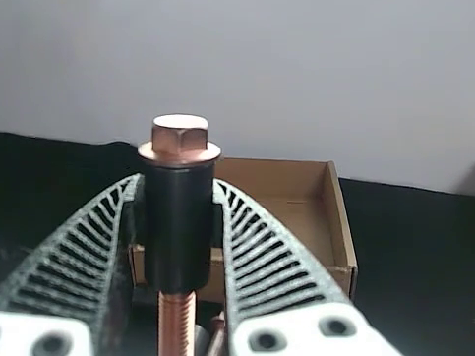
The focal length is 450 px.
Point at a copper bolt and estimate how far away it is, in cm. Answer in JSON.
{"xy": [176, 308], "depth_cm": 12.9}
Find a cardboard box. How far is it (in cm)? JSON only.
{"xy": [301, 191], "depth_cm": 44.2}
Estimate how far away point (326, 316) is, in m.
0.079
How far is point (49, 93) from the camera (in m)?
0.573
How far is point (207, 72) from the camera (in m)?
0.490
